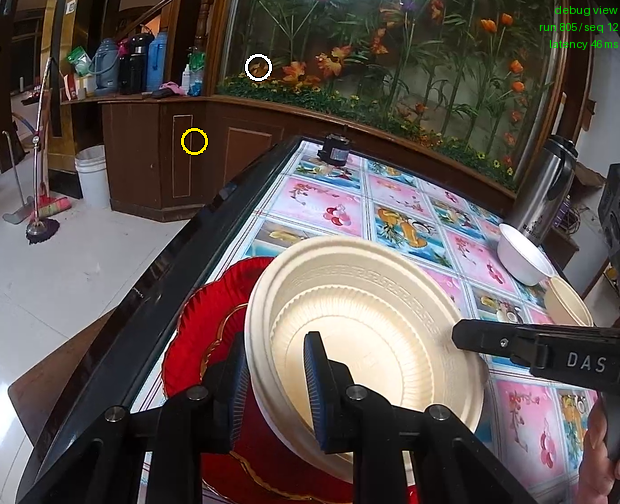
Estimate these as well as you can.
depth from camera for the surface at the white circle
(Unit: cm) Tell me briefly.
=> The surface at the white circle sits about 114.8 cm away.
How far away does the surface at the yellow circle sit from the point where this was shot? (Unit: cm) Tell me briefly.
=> It's roughly 128.5 cm from the lens.
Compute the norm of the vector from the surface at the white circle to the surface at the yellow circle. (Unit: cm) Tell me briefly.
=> It comes to 51.4 cm.
